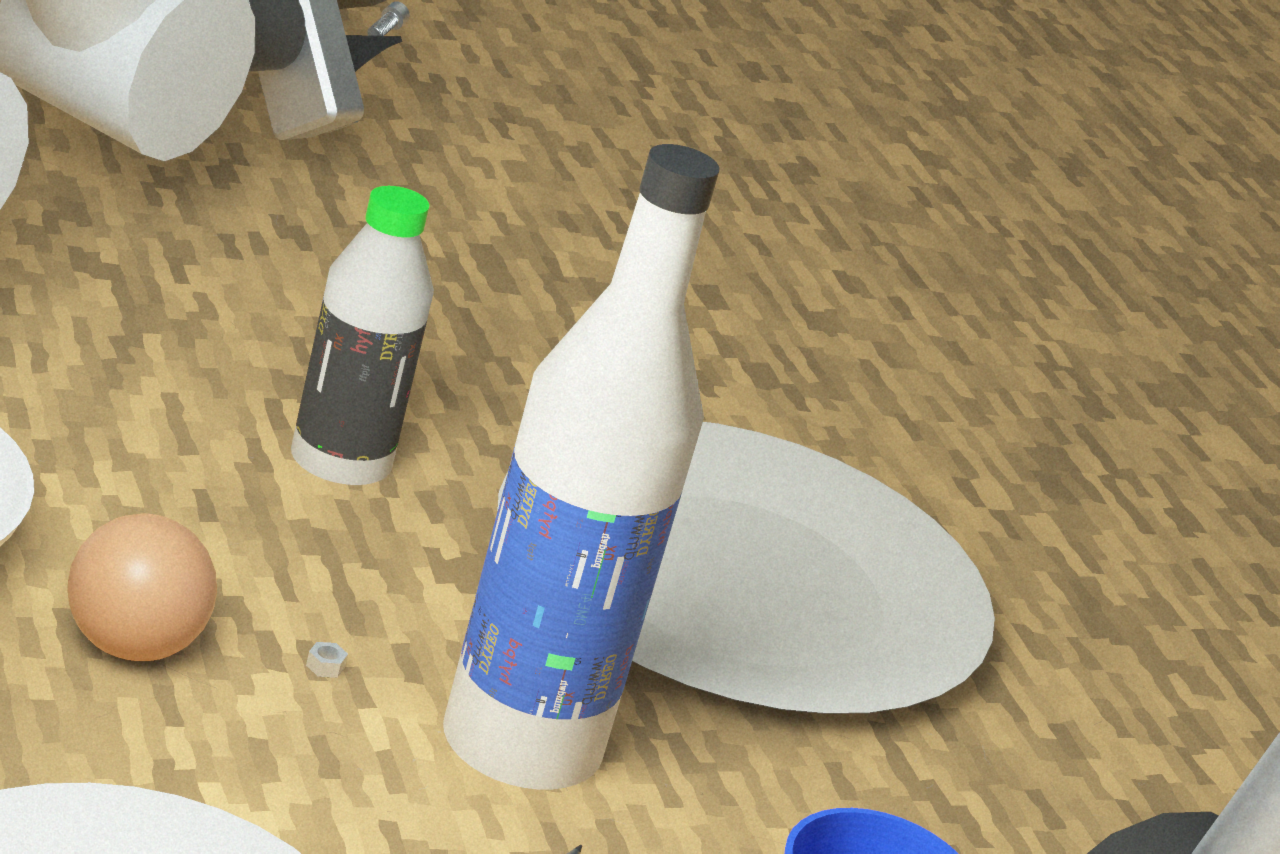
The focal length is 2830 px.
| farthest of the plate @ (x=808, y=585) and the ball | The plate. |
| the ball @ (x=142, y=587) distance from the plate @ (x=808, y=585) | 0.4 m. |
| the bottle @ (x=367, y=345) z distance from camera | 1.4 m. |
